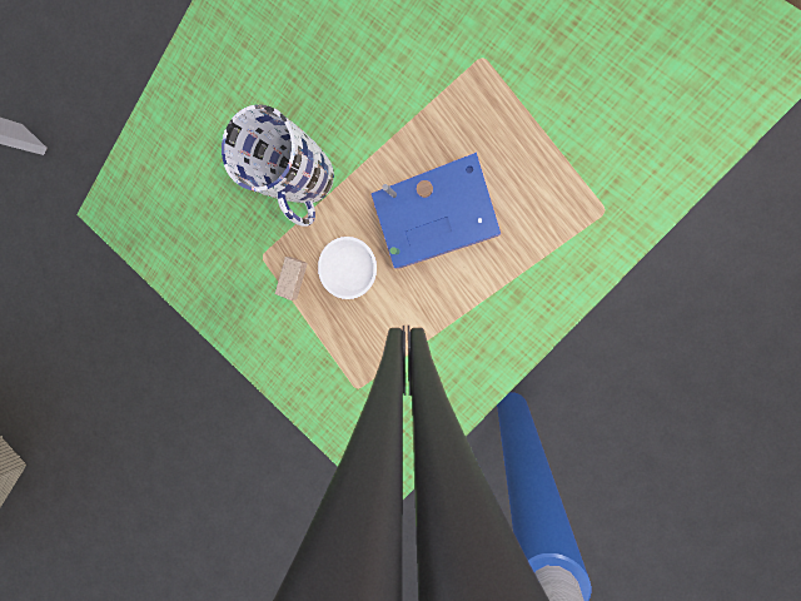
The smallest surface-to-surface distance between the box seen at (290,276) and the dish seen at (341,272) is 30 millimetres.
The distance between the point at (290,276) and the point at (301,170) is 163 millimetres.
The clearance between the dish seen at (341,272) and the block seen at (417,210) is 23 millimetres.
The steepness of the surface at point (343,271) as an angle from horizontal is 0°.
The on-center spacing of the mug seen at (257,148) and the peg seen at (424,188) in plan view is 179 millimetres.
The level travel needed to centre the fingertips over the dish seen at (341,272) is 158 millimetres.
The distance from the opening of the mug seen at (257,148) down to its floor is 120 millimetres.
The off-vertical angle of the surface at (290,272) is 88°.
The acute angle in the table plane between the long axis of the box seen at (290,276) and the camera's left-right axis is 71°.
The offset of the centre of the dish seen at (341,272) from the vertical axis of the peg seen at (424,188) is 148 millimetres.
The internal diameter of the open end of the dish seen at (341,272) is 78 millimetres.
